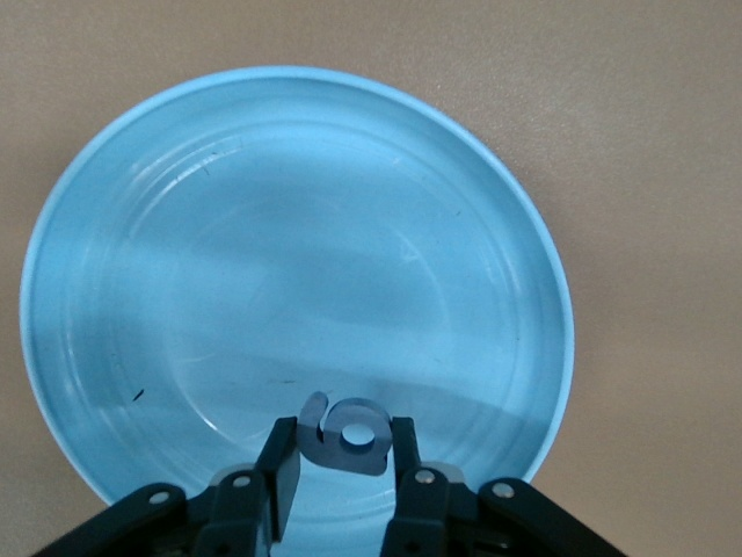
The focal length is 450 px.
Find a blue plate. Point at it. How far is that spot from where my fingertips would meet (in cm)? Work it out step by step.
Where the fingertips would meet: pixel (344, 443), depth ~ 16.4 cm
Blue plate: pixel (487, 232), depth ~ 15.6 cm
Forward = object depth - fingertip depth = 15.6 - 16.4 = -0.8 cm
Right of the fingertips ~ 5.0 cm
Down from the fingertips ~ -7.6 cm
Total distance = sqrt(forward**2 + right**2 + down**2) = sqrt((-0.8)**2 + 5.0**2 + (-7.6)**2) = 9.1 cm
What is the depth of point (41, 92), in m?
0.163
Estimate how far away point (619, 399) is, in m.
0.181
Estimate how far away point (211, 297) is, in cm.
17.3
